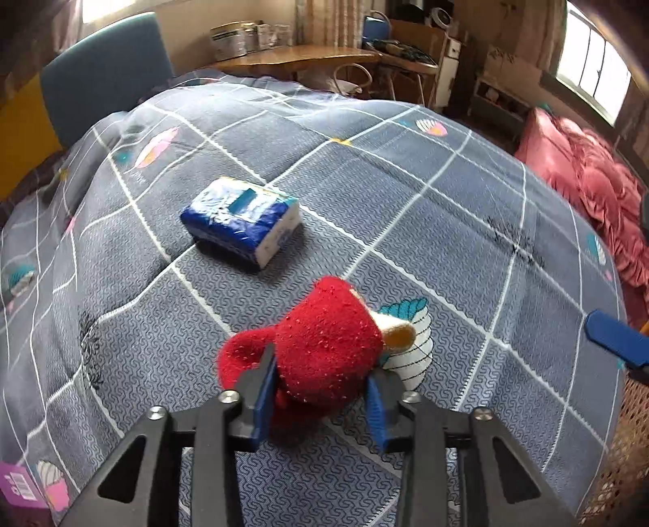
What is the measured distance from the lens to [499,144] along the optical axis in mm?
1401

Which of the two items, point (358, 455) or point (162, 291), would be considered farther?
point (162, 291)

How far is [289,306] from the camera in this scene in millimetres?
150

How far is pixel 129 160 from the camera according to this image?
8.06 inches

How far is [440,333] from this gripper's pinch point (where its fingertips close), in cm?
7.6

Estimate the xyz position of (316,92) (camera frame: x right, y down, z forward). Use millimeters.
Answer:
(-5, -459, 471)

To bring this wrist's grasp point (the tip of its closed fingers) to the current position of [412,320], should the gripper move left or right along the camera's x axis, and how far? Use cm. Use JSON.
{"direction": "right", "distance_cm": 5.8}

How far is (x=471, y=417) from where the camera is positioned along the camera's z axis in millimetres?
64

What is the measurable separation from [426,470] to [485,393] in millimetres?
107

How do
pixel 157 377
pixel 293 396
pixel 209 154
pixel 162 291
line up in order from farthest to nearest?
pixel 209 154 → pixel 162 291 → pixel 157 377 → pixel 293 396

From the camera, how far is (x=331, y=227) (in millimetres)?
180

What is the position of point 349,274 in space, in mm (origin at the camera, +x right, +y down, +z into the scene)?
(20, -6, 161)

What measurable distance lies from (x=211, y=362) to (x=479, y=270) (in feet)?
0.648

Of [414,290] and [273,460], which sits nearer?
[273,460]

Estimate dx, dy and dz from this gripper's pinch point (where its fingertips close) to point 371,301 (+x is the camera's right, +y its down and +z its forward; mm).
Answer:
(33, -23, 20)

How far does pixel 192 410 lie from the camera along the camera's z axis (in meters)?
0.071

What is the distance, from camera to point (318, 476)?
0.331ft

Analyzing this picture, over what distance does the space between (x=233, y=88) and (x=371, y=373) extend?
536 mm

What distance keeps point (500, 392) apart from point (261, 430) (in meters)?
0.144

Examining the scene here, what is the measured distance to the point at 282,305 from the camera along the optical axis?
151 millimetres

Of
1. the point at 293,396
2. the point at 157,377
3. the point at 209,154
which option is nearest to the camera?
the point at 293,396

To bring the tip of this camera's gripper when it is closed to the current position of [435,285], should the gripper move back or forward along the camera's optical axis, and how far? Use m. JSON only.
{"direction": "forward", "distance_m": 0.026}

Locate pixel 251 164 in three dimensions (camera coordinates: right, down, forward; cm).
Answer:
(-6.3, -11.1, 20.9)

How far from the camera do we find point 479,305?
0.148 m

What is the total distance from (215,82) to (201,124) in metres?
0.469

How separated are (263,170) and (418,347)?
193 millimetres

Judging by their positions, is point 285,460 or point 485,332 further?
point 485,332
